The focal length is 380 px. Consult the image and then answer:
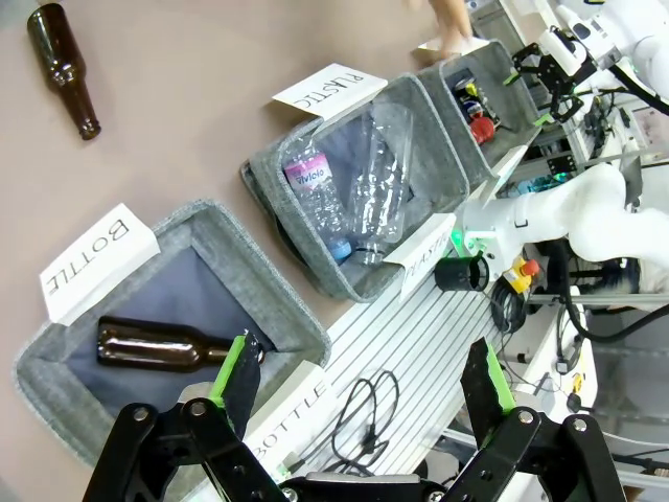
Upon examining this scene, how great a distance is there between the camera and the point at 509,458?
0.075m

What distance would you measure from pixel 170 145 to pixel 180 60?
5.45 inches

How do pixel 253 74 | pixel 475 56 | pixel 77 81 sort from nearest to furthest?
pixel 77 81 < pixel 253 74 < pixel 475 56

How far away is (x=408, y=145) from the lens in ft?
1.984

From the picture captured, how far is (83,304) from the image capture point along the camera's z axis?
0.975 feet

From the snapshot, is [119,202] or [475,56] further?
[475,56]

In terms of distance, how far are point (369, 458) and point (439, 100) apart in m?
0.694

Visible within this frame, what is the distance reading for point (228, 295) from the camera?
1.564 ft

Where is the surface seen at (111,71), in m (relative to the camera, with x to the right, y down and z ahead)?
(-0.306, -0.264, 0.387)

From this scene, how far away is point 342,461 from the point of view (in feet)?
2.176

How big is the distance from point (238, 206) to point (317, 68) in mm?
285

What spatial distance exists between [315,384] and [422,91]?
44.9cm

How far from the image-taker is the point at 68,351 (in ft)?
1.148

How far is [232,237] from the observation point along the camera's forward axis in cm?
40.3

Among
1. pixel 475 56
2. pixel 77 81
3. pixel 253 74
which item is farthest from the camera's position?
pixel 475 56

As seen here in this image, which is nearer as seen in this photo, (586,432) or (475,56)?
(586,432)

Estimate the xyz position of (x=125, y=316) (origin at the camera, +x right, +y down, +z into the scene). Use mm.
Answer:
(-259, 55, 401)

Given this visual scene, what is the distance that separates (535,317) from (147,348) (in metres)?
1.054

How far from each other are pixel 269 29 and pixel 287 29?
3.6 cm

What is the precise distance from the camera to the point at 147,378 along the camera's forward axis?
41.3cm

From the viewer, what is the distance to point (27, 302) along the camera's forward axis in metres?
0.320

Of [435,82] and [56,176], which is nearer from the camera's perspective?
[56,176]

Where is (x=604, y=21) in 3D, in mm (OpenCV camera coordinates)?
(415, -394, 396)
